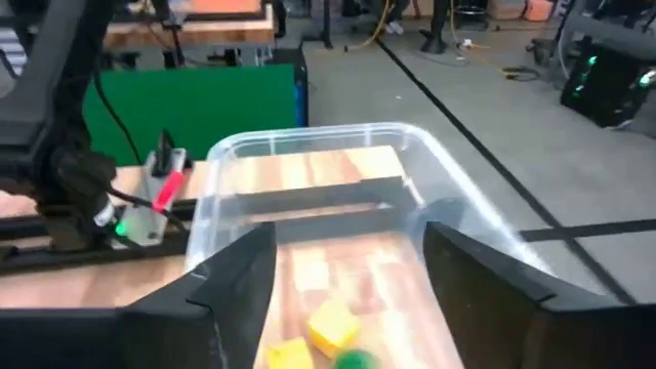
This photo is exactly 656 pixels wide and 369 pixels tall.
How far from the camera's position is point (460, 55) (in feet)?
12.954

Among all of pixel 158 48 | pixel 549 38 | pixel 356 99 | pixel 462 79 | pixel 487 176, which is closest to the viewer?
pixel 158 48

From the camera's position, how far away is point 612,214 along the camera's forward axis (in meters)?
1.697

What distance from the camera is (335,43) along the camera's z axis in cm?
430.6

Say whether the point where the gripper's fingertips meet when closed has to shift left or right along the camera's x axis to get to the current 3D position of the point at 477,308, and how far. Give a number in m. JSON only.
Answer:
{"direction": "right", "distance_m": 0.025}

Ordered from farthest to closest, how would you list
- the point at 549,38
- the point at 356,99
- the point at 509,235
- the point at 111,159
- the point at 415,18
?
the point at 415,18 → the point at 549,38 → the point at 356,99 → the point at 111,159 → the point at 509,235

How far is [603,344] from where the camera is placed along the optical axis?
47 mm

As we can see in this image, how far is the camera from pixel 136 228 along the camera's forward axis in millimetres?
367

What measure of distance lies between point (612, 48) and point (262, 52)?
275.1 centimetres

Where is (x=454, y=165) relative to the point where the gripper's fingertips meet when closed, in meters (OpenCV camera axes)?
(0.090, -0.032, 0.152)

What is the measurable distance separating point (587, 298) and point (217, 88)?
127.1 cm

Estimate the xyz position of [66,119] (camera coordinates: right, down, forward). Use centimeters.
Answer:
(-23.7, -5.8, 30.1)

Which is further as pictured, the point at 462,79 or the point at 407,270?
the point at 462,79

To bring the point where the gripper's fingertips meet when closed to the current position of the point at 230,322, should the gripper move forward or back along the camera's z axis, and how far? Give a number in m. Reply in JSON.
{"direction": "back", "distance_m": 0.045}

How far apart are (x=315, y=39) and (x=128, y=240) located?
454.4cm

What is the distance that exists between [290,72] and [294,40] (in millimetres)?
3465

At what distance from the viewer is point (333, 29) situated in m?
4.739

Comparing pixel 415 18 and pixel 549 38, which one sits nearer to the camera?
pixel 549 38

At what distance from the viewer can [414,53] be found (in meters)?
4.030

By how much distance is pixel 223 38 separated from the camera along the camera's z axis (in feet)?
3.954

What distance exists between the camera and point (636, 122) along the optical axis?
2.491m

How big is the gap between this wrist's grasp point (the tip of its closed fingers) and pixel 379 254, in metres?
0.278

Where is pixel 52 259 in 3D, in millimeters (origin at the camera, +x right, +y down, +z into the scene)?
(-285, 80, 344)

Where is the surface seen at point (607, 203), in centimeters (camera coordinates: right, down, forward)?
(151.0, 11.0, 177.4)

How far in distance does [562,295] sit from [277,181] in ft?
0.849

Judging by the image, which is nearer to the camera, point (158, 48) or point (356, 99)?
point (158, 48)

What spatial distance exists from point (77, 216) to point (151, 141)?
1031mm
